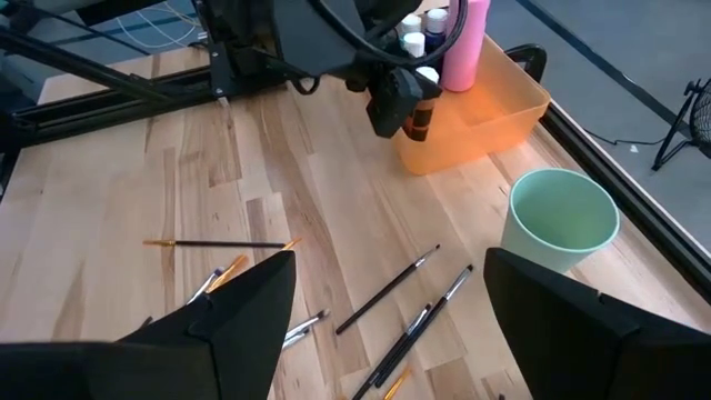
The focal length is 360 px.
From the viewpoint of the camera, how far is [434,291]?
1.192 feet

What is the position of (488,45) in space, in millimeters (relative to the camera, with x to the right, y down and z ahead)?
(177, -216, 502)

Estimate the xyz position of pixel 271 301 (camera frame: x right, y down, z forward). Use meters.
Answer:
(-0.021, 0.024, 0.083)

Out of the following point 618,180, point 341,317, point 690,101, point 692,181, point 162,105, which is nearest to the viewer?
point 341,317

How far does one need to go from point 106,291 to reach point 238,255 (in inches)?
5.76

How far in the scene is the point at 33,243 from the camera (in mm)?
433

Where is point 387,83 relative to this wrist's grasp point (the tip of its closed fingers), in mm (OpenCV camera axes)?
(11, -119, 204)

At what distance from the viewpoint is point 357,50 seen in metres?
0.254

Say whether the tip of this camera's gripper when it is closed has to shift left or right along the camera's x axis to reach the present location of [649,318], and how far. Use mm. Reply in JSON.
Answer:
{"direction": "right", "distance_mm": 41}

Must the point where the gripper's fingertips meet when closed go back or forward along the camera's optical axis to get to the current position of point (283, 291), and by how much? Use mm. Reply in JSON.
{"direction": "back", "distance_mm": 18}

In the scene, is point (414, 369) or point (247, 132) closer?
point (414, 369)

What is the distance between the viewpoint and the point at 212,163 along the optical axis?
491 mm

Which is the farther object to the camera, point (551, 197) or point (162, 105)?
point (162, 105)

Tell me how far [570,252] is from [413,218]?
0.181 m

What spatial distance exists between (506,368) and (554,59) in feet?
6.944

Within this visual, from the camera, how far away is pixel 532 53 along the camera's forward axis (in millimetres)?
535

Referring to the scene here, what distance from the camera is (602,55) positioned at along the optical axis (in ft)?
6.421

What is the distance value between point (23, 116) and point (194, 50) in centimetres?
28.1

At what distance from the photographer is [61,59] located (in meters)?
0.469

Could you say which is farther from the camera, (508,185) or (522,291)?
(508,185)

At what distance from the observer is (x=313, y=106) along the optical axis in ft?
1.797

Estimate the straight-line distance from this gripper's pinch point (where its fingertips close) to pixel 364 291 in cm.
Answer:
27.1

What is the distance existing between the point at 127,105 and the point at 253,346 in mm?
619

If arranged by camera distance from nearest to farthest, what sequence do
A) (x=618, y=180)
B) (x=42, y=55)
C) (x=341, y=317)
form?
(x=341, y=317) < (x=618, y=180) < (x=42, y=55)

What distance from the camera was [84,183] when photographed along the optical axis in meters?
0.487

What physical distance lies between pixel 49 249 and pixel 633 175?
1834 mm

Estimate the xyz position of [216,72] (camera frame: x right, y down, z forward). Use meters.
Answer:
(-0.233, -0.202, 0.573)
